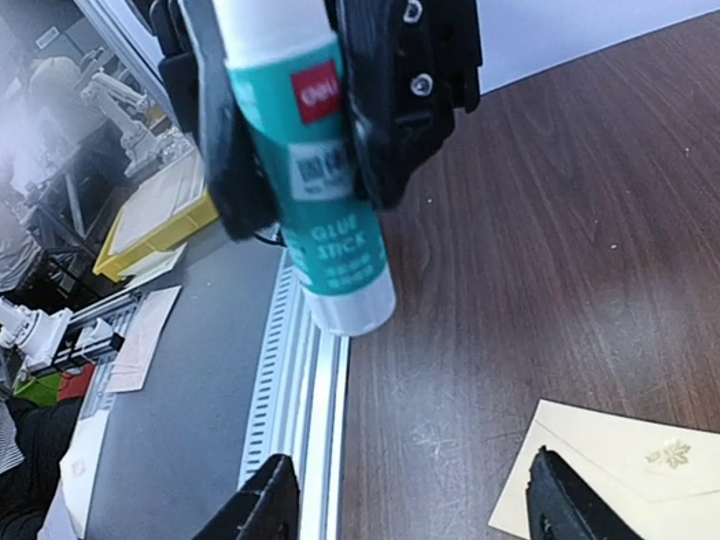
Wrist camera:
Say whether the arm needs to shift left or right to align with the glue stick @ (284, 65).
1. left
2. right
1

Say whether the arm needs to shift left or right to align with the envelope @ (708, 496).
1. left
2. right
2

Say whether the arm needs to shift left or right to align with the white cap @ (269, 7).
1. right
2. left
2

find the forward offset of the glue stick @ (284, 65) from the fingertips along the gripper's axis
0.008 metres.

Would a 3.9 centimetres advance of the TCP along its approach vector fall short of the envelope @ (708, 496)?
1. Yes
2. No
1

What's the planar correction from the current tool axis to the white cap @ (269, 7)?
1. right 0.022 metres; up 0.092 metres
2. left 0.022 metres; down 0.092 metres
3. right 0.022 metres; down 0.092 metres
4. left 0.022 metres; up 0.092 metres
4

